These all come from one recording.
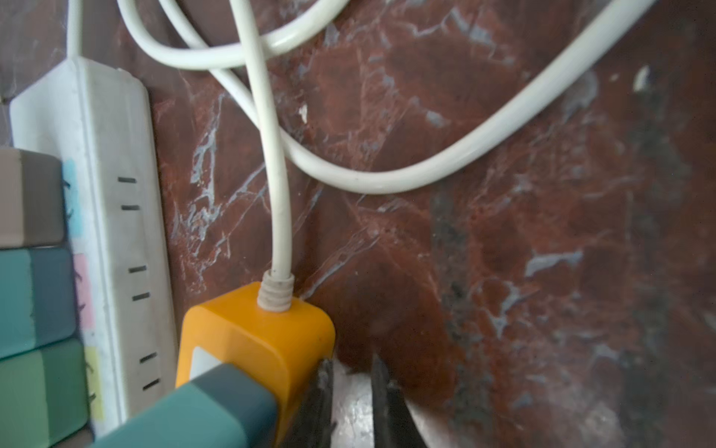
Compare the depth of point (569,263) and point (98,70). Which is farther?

point (98,70)

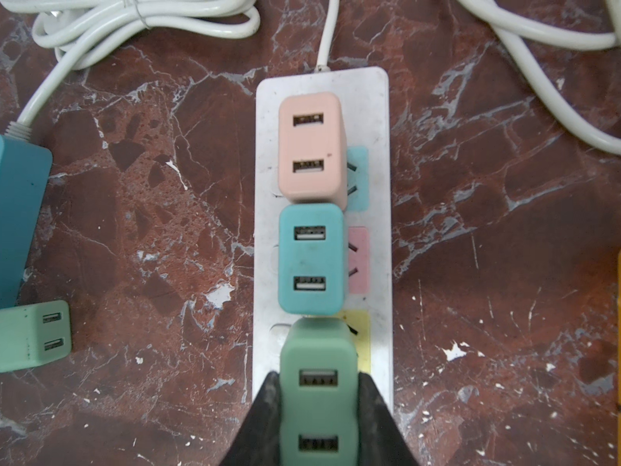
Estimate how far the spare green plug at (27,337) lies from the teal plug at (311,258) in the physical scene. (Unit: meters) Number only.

0.221

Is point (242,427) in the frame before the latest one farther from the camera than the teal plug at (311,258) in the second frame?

nope

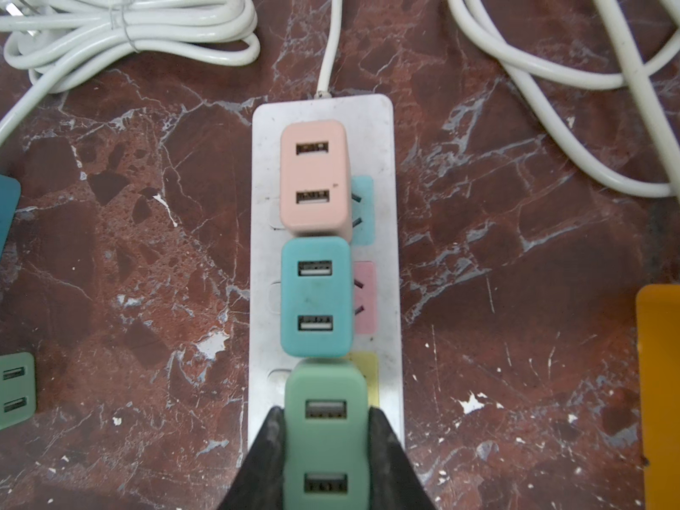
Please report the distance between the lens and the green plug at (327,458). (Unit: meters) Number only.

0.082

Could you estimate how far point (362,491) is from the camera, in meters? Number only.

0.081

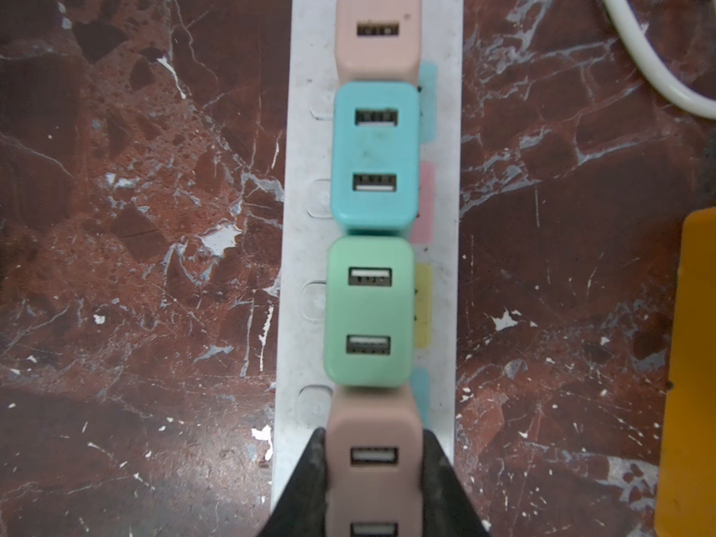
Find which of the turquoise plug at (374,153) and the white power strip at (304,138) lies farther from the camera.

white power strip

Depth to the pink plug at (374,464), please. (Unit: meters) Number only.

0.080

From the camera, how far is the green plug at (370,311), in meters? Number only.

0.085

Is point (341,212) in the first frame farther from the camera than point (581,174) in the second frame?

nope

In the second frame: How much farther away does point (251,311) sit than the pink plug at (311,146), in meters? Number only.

0.079

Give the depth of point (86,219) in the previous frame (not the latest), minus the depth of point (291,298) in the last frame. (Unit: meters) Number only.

0.064

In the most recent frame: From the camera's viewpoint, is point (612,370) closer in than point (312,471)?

nope

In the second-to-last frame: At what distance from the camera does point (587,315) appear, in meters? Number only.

0.169

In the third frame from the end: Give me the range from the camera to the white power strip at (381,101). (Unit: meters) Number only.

0.146

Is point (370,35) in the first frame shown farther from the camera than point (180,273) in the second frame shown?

nope

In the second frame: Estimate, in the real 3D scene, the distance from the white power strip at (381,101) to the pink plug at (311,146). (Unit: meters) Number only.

0.068

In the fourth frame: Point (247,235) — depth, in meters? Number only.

0.168

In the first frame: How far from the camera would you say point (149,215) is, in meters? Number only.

0.135

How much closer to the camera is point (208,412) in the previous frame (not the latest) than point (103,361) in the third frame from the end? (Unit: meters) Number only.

0.029

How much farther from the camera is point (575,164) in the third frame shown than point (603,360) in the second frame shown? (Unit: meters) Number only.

0.033

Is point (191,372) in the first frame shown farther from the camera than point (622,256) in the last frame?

nope

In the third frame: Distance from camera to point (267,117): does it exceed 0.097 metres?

yep

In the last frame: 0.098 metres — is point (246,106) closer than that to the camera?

nope

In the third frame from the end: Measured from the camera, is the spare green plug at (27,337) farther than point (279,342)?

yep

